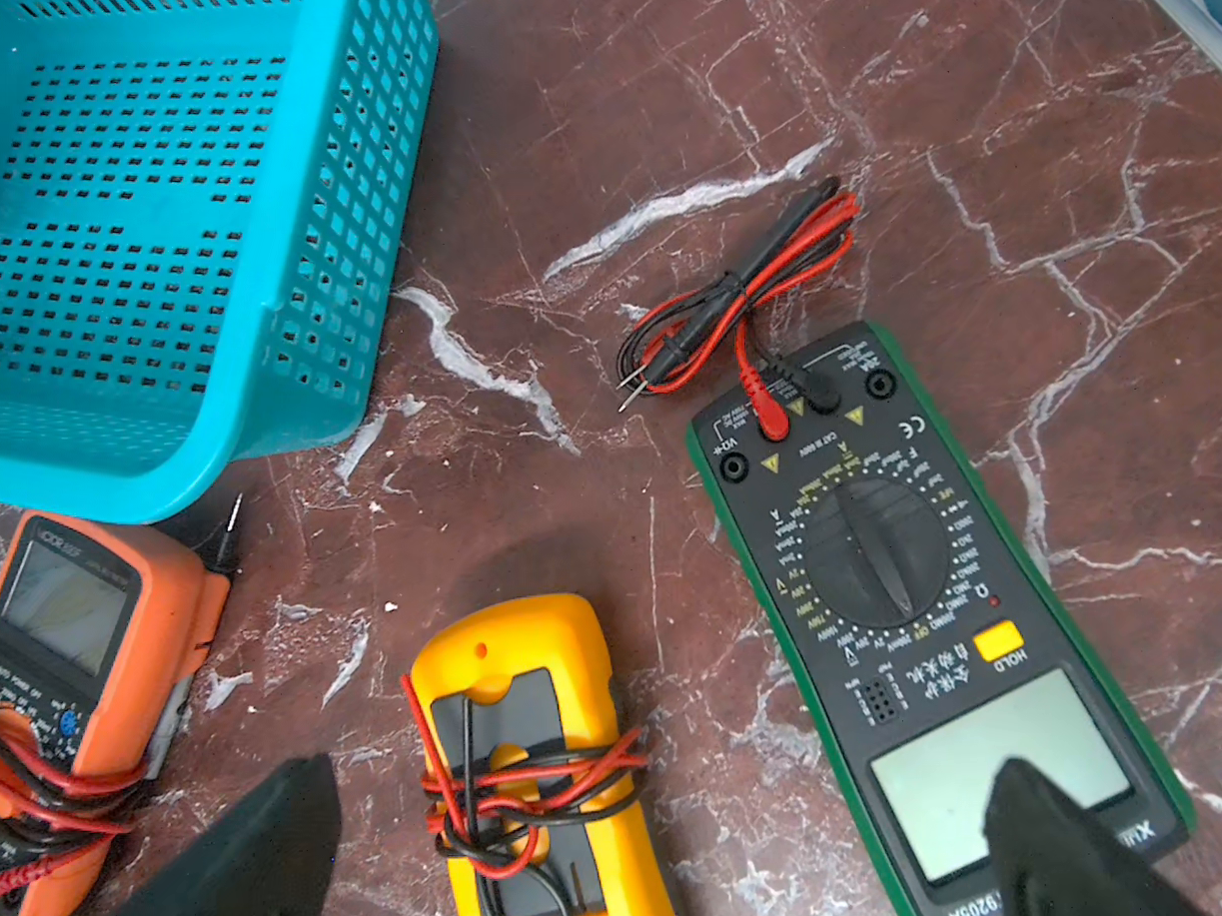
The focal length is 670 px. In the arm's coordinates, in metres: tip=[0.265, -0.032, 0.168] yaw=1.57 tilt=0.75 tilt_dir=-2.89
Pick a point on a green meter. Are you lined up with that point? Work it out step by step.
Green meter: at (949, 673)
Where the gripper would land if it went straight down: (754, 673)
Gap right in the picture ≈ 0.062 m
Gap up in the picture ≈ 0.004 m
Picture right, in the arm's axes = (cos(yaw), sin(yaw)) = (cos(1.57), sin(1.57)) = (0.001, 1.000)
Picture up, in the arm's axes = (-sin(yaw), cos(yaw)) = (-1.000, 0.001)
Move = gap right × picture right + gap up × picture up = 0.062 × (0.001, 1.000) + 0.004 × (-1.000, 0.001) = (-0.004, 0.062) m
Goal = tip + move = (0.265, -0.032) + (-0.004, 0.062) = (0.261, 0.030) m
Length of the move = √((-0.004)² + 0.062²) = 0.062 m
Lined up (within 0.02 m)? 0.062 ≥ 0.02, so no
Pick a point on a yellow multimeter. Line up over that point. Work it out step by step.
Yellow multimeter: at (570, 914)
Where the gripper would land if it went straight down: (754, 673)
Gap right in the picture ≈ -0.055 m
Gap up in the picture ≈ -0.064 m
Picture right, in the arm's axes = (cos(yaw), sin(yaw)) = (cos(1.57), sin(1.57)) = (0.001, 1.000)
Picture up, in the arm's axes = (-sin(yaw), cos(yaw)) = (-1.000, 0.001)
Move = gap right × picture right + gap up × picture up = -0.055 × (0.001, 1.000) + (-0.064) × (-1.000, 0.001) = (0.064, -0.055) m
Goal = tip + move = (0.265, -0.032) + (0.064, -0.055) = (0.329, -0.087) m
Length of the move = √(0.064² + (-0.055)²) = 0.084 m
Lined up before the move (within 0.02 m)? 0.084 ≥ 0.02, so no
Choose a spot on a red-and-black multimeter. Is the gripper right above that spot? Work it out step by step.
Red-and-black multimeter: at (97, 627)
Where the gripper would land if it went straight down: (754, 673)
Gap right in the picture ≈ -0.251 m
Gap up in the picture ≈ 0.012 m
Picture right, in the arm's axes = (cos(yaw), sin(yaw)) = (cos(1.57), sin(1.57)) = (0.001, 1.000)
Picture up, in the arm's axes = (-sin(yaw), cos(yaw)) = (-1.000, 0.001)
Move = gap right × picture right + gap up × picture up = -0.251 × (0.001, 1.000) + 0.012 × (-1.000, 0.001) = (-0.012, -0.251) m
Goal = tip + move = (0.265, -0.032) + (-0.012, -0.251) = (0.253, -0.283) m
Length of the move = √((-0.012)² + (-0.251)²) = 0.251 m
Lined up (within 0.02 m)? 0.251 ≥ 0.02, so no
